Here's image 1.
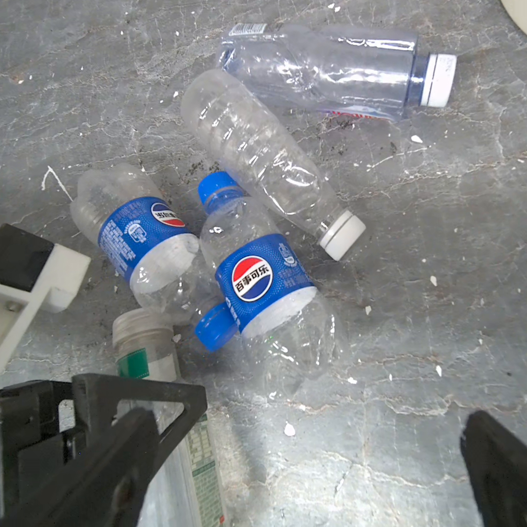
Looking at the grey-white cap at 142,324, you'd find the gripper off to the right in this shot.
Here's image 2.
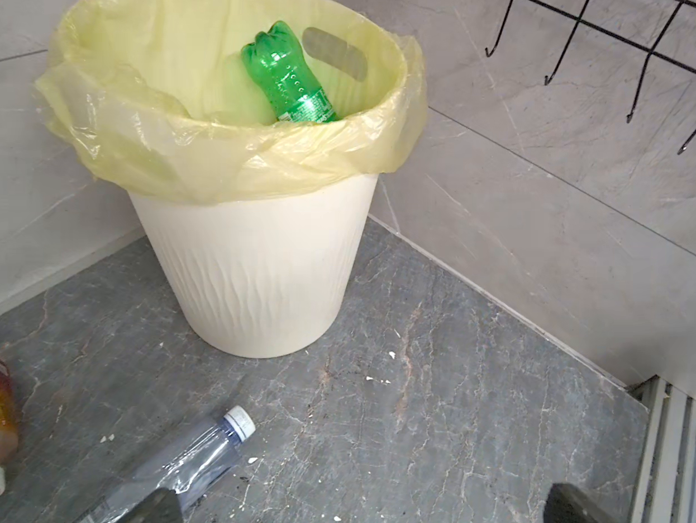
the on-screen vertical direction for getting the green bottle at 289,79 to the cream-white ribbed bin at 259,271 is down
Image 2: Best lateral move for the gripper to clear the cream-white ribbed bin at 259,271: right.
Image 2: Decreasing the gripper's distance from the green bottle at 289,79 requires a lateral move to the left.
